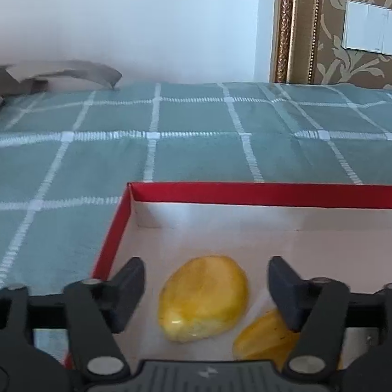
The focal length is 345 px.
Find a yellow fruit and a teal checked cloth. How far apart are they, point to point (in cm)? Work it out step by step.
Yellow fruit: pixel (204, 298), depth: about 15.0 cm
Teal checked cloth: pixel (26, 175), depth: about 27.6 cm
Offset in the image plane: about 16.9 cm
Depth offset = 27.6 - 15.0 = 12.6 cm
Straight-line distance = sqrt(offset in the image plane^2 + depth offset^2) = sqrt(16.9^2 + 12.6^2) = 21.1 cm
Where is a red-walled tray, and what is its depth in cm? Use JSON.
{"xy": [303, 193], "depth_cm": 21.3}
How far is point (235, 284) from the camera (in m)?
0.156
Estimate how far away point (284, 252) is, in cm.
20.6
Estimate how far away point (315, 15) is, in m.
0.509
